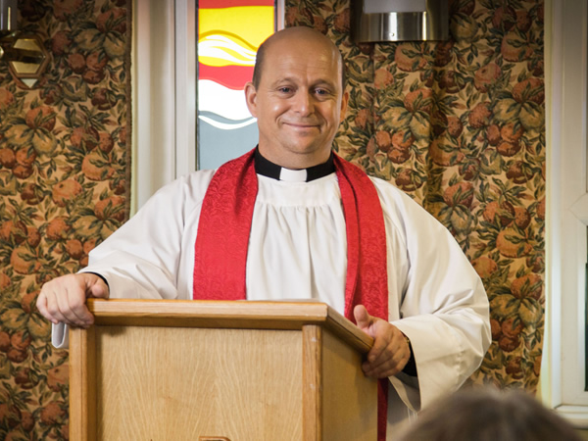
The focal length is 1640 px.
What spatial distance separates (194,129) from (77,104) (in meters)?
0.54

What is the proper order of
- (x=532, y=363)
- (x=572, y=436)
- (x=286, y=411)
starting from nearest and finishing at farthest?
(x=572, y=436) → (x=286, y=411) → (x=532, y=363)

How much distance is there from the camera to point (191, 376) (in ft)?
9.78

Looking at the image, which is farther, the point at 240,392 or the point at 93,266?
the point at 93,266

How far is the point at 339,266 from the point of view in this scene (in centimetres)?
435

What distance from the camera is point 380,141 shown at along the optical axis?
6.17m

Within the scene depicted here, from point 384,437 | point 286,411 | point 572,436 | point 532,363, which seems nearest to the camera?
point 572,436

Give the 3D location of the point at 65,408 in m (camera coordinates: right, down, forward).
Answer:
(-0.91, 0.75, 6.51)

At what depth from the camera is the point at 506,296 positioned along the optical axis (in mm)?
6192

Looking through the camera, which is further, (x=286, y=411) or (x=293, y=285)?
(x=293, y=285)

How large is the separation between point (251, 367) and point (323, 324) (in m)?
0.22

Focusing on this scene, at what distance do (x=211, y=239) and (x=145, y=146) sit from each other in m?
2.35

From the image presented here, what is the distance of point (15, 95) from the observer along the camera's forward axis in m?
6.59

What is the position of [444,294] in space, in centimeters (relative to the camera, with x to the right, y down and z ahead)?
(40, 20, 435)

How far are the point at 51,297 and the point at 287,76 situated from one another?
141 centimetres

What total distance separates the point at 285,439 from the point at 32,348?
3.83 m

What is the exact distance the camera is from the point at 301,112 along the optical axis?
4.50m

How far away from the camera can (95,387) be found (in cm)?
310

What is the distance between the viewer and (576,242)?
6.40 metres

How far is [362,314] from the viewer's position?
10.9ft

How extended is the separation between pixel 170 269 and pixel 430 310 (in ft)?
2.33

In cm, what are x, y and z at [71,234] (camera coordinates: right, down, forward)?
(-89, 6, 651)

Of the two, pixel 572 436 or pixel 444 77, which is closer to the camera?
pixel 572 436
